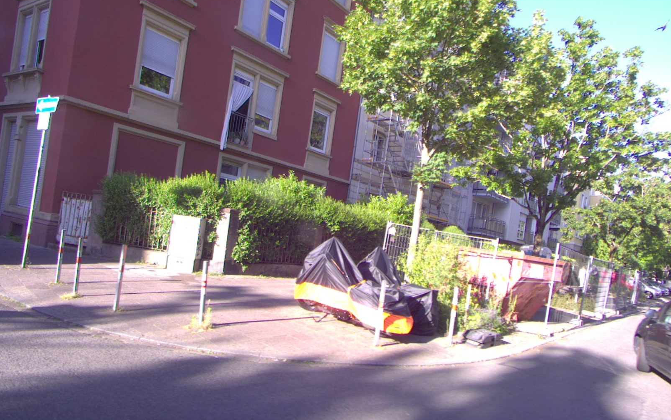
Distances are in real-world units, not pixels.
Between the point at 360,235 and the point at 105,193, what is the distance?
7431 millimetres

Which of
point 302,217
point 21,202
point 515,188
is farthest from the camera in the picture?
point 515,188

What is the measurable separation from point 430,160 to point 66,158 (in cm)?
988

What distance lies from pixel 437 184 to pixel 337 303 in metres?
4.40

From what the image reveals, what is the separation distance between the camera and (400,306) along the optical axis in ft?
21.9

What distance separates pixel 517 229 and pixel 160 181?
2951 cm

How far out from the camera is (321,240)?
12862 mm

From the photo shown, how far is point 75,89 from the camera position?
39.3 feet

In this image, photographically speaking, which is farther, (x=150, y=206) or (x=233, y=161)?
(x=233, y=161)

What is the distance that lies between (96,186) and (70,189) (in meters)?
0.66

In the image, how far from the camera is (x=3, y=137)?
13863 millimetres

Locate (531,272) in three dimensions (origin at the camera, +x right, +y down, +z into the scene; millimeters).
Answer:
(4677, 1432, 9580)

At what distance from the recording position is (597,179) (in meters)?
15.8

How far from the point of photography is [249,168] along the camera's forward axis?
644 inches

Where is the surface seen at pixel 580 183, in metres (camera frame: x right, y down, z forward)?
(9.34, -0.98, 15.41)

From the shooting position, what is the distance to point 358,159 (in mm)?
20773

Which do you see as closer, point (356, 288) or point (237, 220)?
point (356, 288)

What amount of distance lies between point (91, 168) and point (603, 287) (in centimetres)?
1636

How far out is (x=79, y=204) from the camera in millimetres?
11642

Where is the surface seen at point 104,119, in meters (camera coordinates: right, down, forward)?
(-6.67, -2.48, 12.55)

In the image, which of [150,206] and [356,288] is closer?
[356,288]

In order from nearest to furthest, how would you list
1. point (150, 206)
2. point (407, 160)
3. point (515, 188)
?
1. point (150, 206)
2. point (515, 188)
3. point (407, 160)

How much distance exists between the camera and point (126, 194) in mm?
11072
